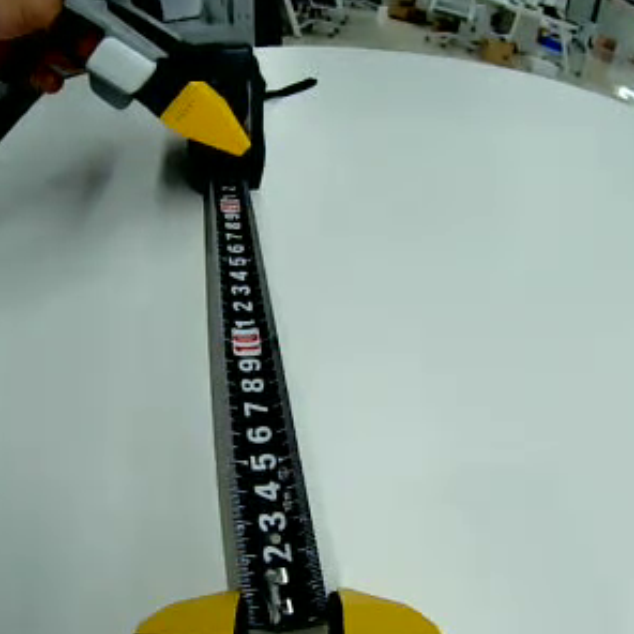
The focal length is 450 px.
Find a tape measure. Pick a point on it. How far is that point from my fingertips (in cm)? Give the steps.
Where the fingertips would meet: pixel (305, 578), depth ≈ 12.5 cm
Tape measure: pixel (281, 585), depth ≈ 11.1 cm
Forward = object depth − fingertip depth = 11.1 − 12.5 = -1.4 cm
Right of the fingertips ≈ -0.7 cm
Down from the fingertips ≈ -0.5 cm
Straight-line distance = √(forward² + right² + down²) = √((-1.4)² + (-0.7)² + (-0.5)²) = 1.6 cm
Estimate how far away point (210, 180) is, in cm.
24.6
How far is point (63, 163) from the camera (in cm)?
29.3
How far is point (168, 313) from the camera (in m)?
0.194
